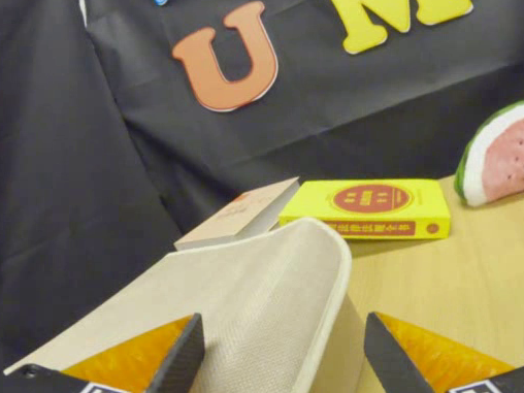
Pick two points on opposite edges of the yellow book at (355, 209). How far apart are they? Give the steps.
True span ~ 25.5 cm
Opposite edges: (283, 209), (448, 209)
Span in pixels = 448 - 283 = 165 px
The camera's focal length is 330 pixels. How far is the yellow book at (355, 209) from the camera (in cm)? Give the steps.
Distance = focal length * true span / span in pixels = 330 * 25.5 / 165 = 51.0 cm
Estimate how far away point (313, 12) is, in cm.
78.2
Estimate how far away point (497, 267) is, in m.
0.32
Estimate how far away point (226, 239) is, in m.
0.50
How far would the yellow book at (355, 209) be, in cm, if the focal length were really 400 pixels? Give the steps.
Distance = focal length * true span / span in pixels = 400 * 25.5 / 165 = 61.8 cm
